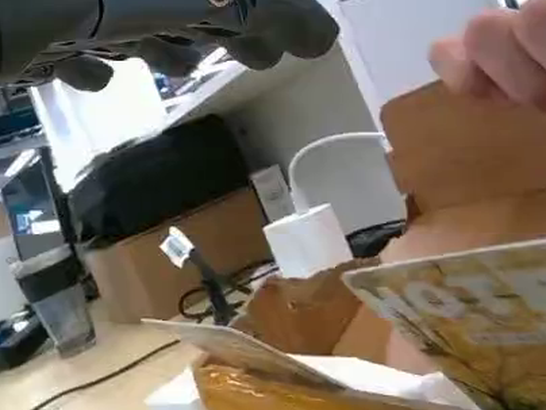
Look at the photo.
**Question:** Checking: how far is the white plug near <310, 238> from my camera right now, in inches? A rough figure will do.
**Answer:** 16 inches.

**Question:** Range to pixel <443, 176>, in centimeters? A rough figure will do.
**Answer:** 29 centimeters.

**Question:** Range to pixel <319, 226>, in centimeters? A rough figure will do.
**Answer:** 40 centimeters.

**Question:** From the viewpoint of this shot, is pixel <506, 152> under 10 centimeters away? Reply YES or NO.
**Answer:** NO.

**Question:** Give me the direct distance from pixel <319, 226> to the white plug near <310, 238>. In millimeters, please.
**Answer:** 10 millimeters.

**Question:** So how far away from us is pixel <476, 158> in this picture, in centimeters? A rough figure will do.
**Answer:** 27 centimeters.

